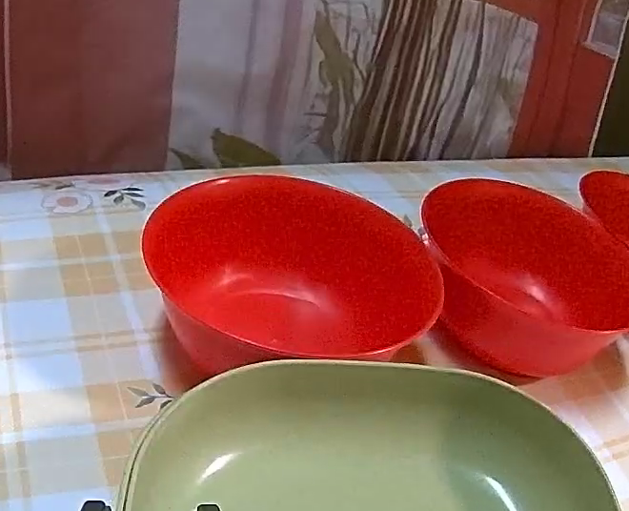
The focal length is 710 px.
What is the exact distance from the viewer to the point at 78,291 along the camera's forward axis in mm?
295

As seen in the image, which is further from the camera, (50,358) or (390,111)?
(390,111)

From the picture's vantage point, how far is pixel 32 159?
0.45 meters

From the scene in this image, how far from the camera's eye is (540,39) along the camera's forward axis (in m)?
0.53

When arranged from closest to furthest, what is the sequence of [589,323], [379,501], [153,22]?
[379,501] → [589,323] → [153,22]

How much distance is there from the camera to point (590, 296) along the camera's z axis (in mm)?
328

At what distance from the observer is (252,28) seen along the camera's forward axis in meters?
0.45

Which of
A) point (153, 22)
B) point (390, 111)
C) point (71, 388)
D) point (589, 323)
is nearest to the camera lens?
point (71, 388)

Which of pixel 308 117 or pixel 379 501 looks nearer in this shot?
pixel 379 501

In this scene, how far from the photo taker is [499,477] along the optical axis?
8.23 inches

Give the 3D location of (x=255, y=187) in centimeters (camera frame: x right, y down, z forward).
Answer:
(-2.4, -2.9, 29.9)

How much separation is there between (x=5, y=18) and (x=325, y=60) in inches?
8.47

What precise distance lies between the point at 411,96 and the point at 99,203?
26.7 cm

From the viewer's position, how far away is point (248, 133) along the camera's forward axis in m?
0.50

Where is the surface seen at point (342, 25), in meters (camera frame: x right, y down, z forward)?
(0.025, -0.157, 0.470)

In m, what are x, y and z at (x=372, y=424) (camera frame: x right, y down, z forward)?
(0.018, 0.050, 0.208)

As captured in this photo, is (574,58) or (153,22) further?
(574,58)

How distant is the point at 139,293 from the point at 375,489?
14.8cm

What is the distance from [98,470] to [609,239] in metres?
0.26

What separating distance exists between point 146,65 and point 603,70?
0.39 meters

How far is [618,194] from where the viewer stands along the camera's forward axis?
0.40m

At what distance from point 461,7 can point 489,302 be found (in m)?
0.29

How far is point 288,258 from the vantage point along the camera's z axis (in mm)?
306
